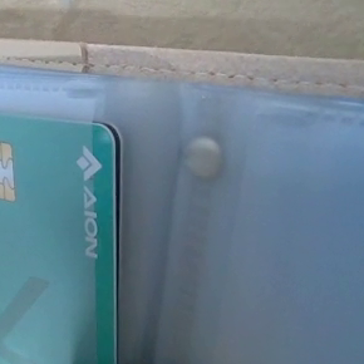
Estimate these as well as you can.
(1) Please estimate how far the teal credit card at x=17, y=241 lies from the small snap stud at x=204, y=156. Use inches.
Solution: 1.5
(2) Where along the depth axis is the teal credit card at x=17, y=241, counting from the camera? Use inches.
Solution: 3.6
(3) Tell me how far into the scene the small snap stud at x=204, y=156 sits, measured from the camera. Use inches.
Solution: 3.3
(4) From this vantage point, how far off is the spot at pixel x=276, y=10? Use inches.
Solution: 3.0
